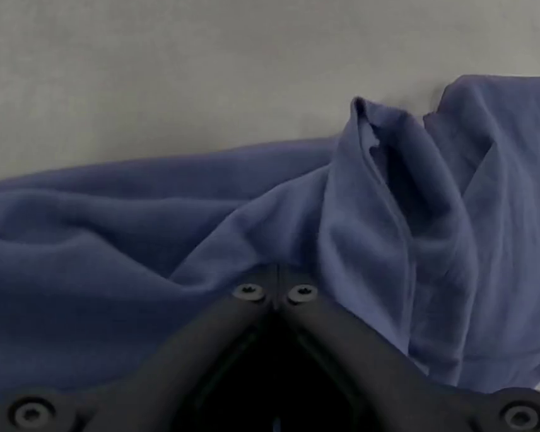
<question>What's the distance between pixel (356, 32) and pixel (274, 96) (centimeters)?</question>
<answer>8.0 cm.</answer>
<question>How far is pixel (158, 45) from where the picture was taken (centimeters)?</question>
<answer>14.9 cm.</answer>
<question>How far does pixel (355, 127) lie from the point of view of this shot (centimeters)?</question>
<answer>13.8 cm.</answer>
